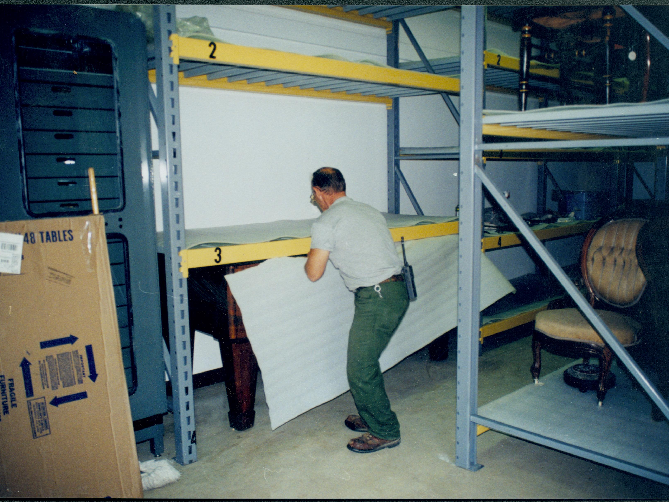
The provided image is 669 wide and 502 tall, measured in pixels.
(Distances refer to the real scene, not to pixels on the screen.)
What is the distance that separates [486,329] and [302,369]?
1.76 metres

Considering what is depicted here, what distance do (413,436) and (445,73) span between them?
130 inches

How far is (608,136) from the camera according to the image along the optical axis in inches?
136

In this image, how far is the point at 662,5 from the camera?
6.93 ft

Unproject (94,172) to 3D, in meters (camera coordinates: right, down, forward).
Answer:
(-1.18, -0.39, 2.33)

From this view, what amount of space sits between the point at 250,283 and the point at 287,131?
176cm

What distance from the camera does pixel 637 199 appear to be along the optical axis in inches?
292

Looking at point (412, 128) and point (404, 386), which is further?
point (412, 128)

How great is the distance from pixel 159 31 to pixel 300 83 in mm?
1503

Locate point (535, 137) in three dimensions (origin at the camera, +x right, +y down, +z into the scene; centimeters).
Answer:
(146, -82, 340)

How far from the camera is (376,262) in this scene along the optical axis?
2.81 m

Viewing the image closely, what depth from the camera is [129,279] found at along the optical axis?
2519 mm

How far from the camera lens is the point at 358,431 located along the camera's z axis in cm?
310

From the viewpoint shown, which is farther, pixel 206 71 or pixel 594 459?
pixel 206 71

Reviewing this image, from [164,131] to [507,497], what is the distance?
2.58 meters

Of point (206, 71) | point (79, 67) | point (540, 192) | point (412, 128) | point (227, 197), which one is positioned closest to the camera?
point (79, 67)

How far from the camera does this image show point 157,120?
261 centimetres

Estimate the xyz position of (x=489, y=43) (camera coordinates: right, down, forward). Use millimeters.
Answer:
(1902, -2547, 5740)

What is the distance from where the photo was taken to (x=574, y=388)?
3.06 m

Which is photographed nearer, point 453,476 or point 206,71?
point 453,476

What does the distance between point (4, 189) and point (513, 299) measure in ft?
14.3

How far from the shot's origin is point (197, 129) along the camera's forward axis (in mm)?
3613

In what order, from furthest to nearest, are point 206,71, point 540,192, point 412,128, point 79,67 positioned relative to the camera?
point 540,192 > point 412,128 > point 206,71 > point 79,67
